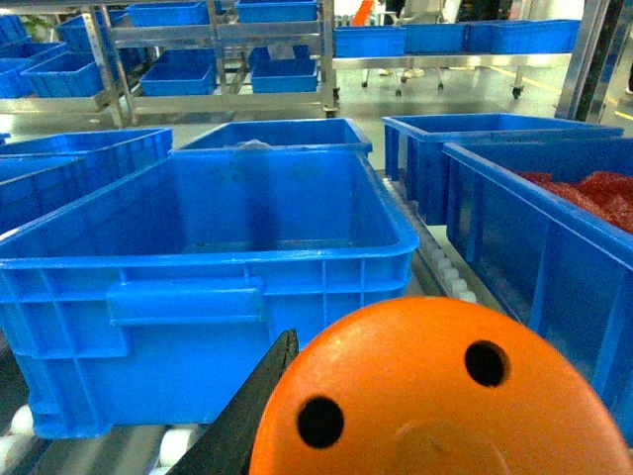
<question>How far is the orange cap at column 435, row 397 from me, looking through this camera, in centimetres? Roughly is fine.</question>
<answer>6 centimetres</answer>
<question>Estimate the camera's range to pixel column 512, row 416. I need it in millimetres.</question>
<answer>61 millimetres</answer>
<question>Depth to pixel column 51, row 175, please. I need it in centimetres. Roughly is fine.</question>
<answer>60 centimetres</answer>
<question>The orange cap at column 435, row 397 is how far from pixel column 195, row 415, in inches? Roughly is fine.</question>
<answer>12 inches</answer>
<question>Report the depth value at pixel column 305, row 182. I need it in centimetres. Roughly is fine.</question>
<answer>66 centimetres</answer>
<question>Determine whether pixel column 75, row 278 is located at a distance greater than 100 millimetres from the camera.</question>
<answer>yep</answer>
